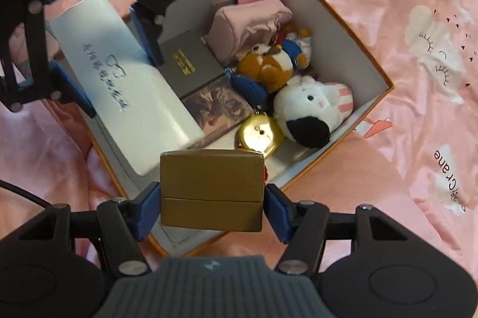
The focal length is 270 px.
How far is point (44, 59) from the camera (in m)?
0.122
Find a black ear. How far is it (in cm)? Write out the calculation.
Pixel: (310, 131)
Edge pixels: (305, 117), (312, 148)
Size in pixels = sqrt((312 - 305)^2 + (148 - 117)^2) = 32 px
Actual size ≈ 3.4 cm
Distance = focal length * actual size / size in pixels = 270 * 3.4 / 32 = 28.7 cm
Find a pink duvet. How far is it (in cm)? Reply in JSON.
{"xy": [429, 156], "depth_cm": 35.6}
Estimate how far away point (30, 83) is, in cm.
13.0
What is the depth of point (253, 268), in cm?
5.5
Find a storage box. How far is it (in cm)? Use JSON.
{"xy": [340, 59], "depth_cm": 31.2}
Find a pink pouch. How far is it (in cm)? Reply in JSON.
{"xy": [239, 26], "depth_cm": 28.3}
